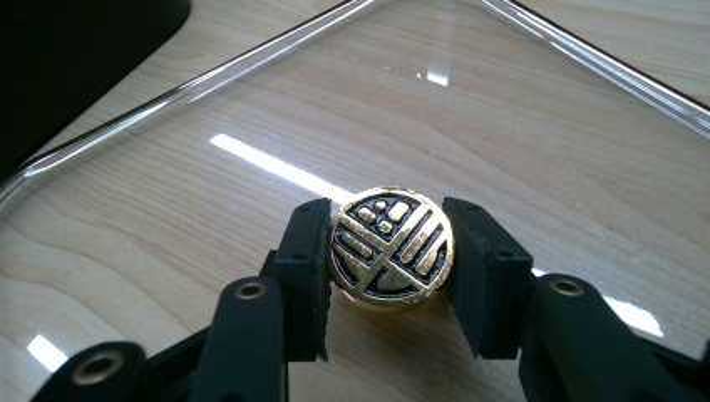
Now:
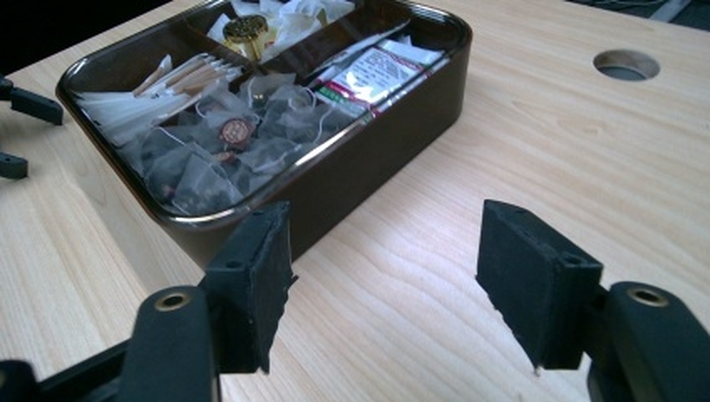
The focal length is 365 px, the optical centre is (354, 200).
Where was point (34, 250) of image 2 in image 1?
out of view
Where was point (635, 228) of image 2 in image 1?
[392, 124]
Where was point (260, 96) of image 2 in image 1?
out of view
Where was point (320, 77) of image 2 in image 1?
out of view
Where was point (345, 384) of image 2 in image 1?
out of view
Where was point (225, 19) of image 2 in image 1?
out of view
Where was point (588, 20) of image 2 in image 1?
out of view
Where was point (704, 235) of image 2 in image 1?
[478, 114]
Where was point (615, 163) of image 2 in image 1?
[378, 42]
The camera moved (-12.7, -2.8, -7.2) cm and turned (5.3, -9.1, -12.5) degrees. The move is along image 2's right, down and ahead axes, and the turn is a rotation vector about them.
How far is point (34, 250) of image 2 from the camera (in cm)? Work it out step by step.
In image 1: out of view, so can't triangulate
Depth ≈ 26.5 cm
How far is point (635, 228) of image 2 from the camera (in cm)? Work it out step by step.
In image 1: (392, 124)
Lens distortion: small
Without the rotation = (392, 124) rotated by (-5.3, 9.1, 12.5) degrees = (463, 173)
Parallax in x = 463 - 635 = -172 px
Pixels from centre = 463 - 354 = 109 px
Depth = (focal length · move right - pixels from centre · move ahead) / parallax = (365 · (-12.7) - 109 · (-7.2)) / (-172) = (-4635.5 - (-784.8)) / (-172) = -3850.7 / (-172) = 22.4 cm
